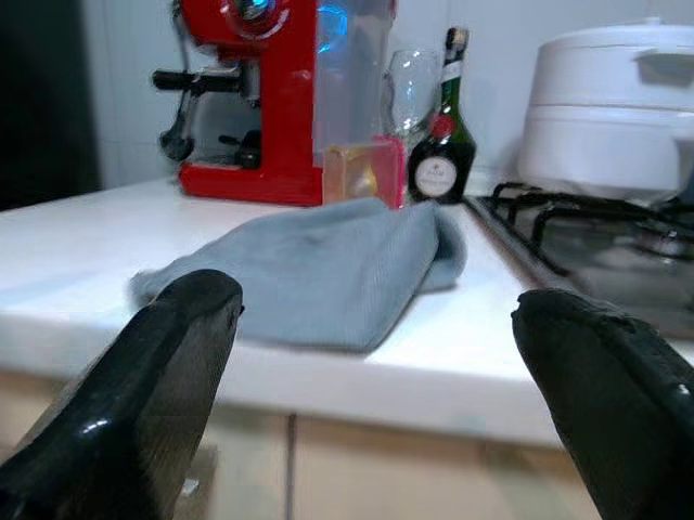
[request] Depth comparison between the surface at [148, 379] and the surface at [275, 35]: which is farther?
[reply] the surface at [275, 35]
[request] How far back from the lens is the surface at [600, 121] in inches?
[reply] 18.0 inches
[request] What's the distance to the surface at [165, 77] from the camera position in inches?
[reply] 21.4 inches
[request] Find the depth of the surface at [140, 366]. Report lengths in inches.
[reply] 2.5 inches
